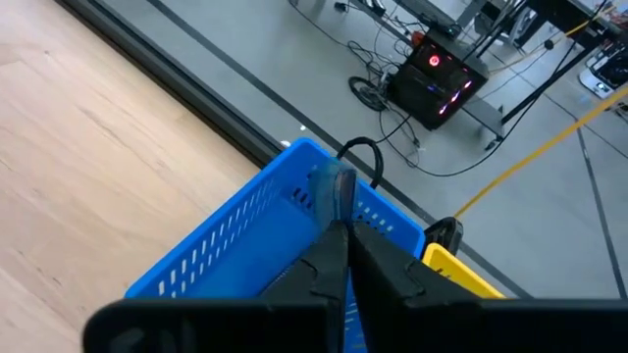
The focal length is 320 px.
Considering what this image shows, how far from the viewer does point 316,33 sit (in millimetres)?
2324

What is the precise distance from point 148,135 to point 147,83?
0.059 metres

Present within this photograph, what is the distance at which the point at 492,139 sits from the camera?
8.561 feet

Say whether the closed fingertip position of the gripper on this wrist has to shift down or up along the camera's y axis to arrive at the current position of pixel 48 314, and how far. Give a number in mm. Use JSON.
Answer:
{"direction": "down", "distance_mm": 50}

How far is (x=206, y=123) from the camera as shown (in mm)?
274

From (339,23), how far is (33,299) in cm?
280.9

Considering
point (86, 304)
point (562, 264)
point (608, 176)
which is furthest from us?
point (608, 176)

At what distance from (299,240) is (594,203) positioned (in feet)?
11.506

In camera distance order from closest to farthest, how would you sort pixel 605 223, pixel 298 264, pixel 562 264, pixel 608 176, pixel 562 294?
pixel 298 264 → pixel 562 294 → pixel 562 264 → pixel 605 223 → pixel 608 176

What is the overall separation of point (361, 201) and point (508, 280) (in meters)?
1.789

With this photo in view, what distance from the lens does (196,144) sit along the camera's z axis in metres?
0.257

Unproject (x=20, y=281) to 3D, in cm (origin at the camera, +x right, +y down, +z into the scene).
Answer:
(-15.1, 5.3, 16.1)

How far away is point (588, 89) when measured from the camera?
14.513 ft

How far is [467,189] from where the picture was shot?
2.005 meters

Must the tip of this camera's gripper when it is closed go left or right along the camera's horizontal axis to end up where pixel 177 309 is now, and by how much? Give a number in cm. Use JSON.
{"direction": "left", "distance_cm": 2.6}

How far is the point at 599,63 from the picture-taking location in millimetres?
4495

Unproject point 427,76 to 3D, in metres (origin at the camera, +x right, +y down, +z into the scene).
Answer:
(0.735, -0.673, 2.091)

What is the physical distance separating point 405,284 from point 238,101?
1619mm

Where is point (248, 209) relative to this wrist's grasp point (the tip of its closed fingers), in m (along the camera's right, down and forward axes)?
(-0.053, 0.001, 0.093)

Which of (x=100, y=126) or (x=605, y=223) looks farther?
(x=605, y=223)

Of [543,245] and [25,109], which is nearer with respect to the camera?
[25,109]

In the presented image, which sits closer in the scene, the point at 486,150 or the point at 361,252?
the point at 361,252

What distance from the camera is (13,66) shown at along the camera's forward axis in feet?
0.748

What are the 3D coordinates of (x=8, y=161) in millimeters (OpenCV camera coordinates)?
(-186, -11, 190)

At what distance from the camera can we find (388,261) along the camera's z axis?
0.074 metres

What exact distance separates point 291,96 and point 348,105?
1.271ft

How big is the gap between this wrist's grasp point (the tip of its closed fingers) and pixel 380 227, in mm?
134
